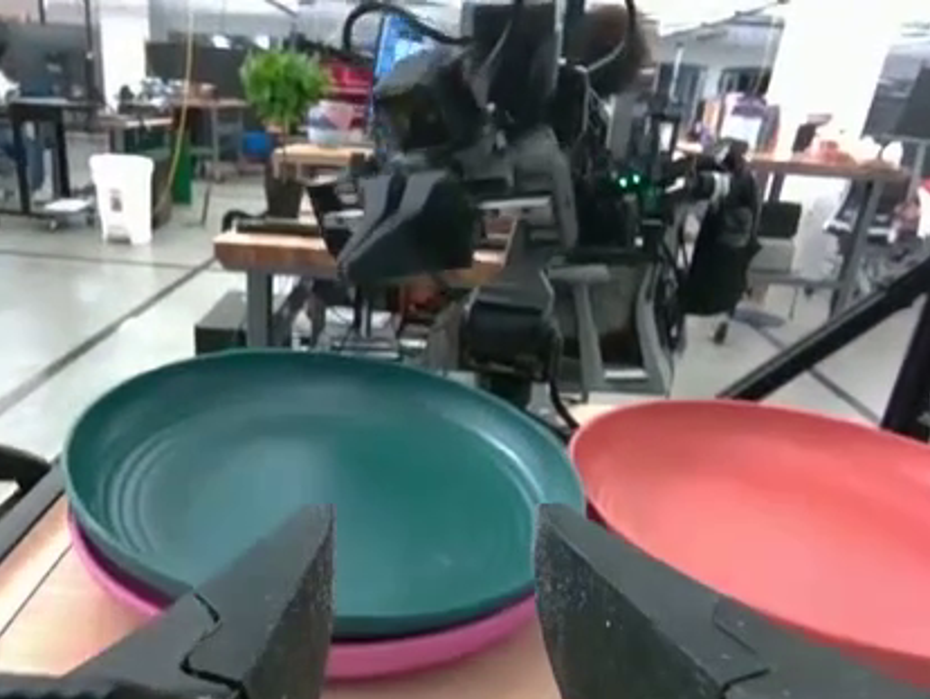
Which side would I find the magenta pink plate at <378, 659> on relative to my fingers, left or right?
left

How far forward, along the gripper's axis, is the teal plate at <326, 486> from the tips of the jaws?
18 cm

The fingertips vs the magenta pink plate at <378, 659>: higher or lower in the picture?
higher

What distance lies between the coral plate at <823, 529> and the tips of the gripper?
27 cm

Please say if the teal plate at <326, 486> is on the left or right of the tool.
left

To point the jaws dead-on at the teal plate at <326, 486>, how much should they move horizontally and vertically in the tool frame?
left by 3 cm, then down by 8 cm

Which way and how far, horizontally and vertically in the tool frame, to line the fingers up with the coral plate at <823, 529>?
right by 18 cm, then down by 10 cm

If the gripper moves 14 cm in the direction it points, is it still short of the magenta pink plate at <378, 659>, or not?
nope

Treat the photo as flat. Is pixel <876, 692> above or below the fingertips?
below

